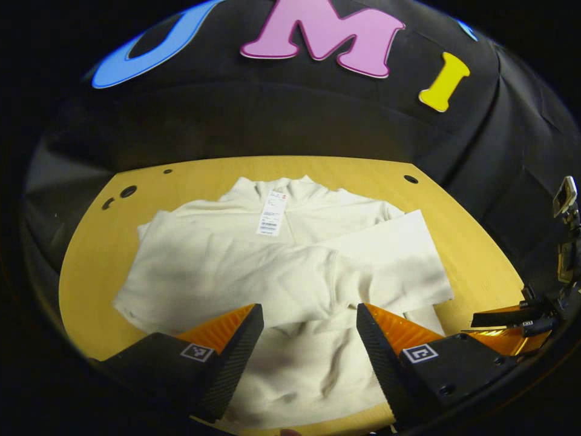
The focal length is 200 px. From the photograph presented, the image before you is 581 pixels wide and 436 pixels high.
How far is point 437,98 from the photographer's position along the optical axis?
35.9cm

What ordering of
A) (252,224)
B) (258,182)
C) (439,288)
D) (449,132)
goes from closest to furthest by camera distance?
(439,288) < (252,224) < (258,182) < (449,132)

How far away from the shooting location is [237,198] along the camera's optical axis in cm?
35.6

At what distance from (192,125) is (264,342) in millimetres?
498

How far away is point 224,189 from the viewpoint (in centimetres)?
40.3

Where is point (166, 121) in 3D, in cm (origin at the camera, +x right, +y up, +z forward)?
(-30.3, 26.0, 33.6)

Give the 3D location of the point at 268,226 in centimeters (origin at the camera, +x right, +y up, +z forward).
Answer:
(-3.6, -1.6, 31.2)

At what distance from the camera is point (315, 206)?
355mm

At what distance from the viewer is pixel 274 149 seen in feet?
1.67

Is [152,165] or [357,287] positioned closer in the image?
[357,287]

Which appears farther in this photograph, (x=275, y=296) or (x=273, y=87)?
(x=273, y=87)

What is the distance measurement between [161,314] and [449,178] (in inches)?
43.49

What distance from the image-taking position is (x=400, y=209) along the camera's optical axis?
15.15 inches

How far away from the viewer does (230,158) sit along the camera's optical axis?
1.710ft

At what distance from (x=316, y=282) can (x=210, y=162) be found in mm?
465

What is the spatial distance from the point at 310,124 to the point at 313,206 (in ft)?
0.87

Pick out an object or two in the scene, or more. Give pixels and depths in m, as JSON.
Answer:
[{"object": "wooden table", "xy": [469, 242], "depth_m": 0.309}, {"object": "black cloth wall", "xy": [311, 121], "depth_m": 0.434}, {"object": "cream long-sleeved garment", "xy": [287, 272], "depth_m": 0.249}]

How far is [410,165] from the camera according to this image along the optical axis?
2.048ft
